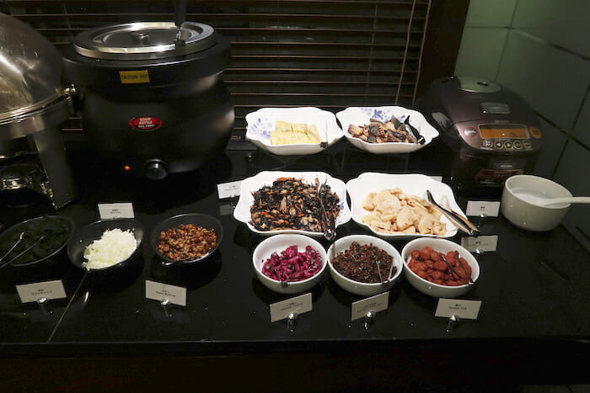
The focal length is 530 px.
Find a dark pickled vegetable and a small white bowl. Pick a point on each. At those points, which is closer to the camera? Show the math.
Dark pickled vegetable: at (364, 263), depth: about 78.9 cm
Small white bowl: at (384, 117), depth: about 113.7 cm
Depths: 78.9 < 113.7
Answer: dark pickled vegetable
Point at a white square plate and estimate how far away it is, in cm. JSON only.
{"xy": [274, 176], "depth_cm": 98.7}
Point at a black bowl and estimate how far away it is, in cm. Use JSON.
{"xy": [97, 234], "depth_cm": 85.4}
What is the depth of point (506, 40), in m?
1.216
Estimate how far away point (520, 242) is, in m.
0.896
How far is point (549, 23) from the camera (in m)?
1.064
